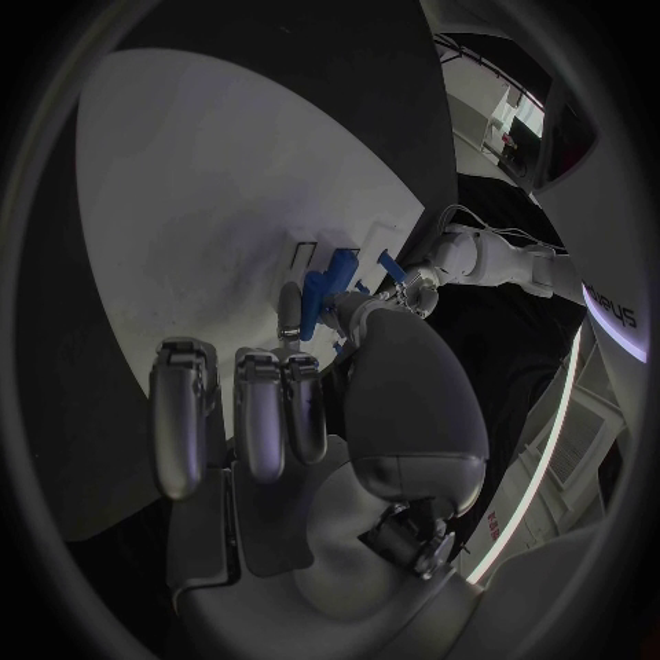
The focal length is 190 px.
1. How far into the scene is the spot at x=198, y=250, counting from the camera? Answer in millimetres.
~81 mm
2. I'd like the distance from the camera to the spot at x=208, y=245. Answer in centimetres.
~8.3 cm
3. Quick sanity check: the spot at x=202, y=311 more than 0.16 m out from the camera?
no
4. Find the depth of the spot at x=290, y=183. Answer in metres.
~0.097 m
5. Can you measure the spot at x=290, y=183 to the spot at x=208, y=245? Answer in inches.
~2.2 in
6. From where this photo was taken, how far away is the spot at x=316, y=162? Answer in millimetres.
~99 mm
